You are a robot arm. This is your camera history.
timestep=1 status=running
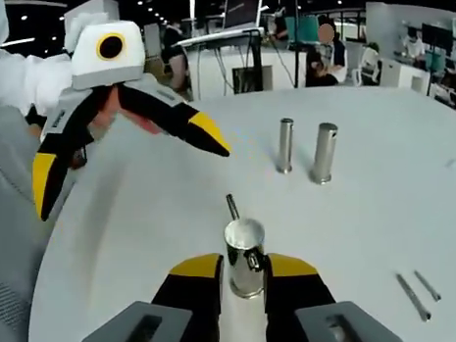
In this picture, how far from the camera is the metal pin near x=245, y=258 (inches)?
3.7

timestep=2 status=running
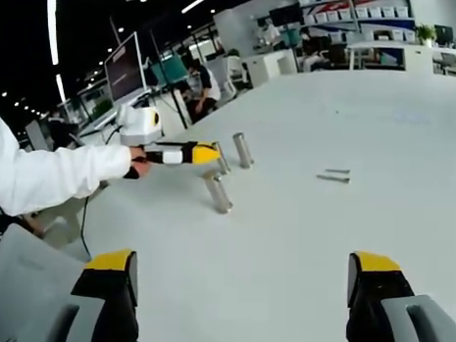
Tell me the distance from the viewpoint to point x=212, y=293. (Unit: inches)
7.6

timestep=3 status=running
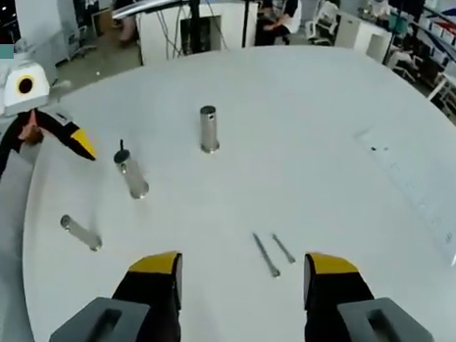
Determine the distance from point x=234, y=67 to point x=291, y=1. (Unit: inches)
74.9

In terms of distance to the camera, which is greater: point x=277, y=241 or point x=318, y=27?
point x=318, y=27

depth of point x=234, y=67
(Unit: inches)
18.3

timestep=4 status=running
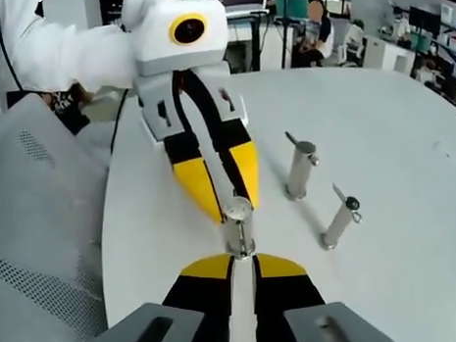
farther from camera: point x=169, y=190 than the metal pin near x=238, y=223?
yes

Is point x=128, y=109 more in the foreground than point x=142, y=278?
no

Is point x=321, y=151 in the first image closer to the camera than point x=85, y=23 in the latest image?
yes

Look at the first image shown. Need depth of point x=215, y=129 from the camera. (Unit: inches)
7.2

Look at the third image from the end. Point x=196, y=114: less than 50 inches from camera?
no

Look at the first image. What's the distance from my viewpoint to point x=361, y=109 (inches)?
15.4

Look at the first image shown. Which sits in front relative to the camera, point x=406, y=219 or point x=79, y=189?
point x=406, y=219

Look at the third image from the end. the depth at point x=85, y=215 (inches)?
16.8

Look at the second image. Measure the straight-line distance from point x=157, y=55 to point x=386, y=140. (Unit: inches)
77.5

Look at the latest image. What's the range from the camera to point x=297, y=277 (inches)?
3.1

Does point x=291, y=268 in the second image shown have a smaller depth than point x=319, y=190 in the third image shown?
yes

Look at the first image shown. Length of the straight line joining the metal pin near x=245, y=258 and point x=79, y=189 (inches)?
10.3

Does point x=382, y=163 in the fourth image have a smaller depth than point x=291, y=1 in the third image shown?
yes

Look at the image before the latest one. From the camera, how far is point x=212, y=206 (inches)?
9.1

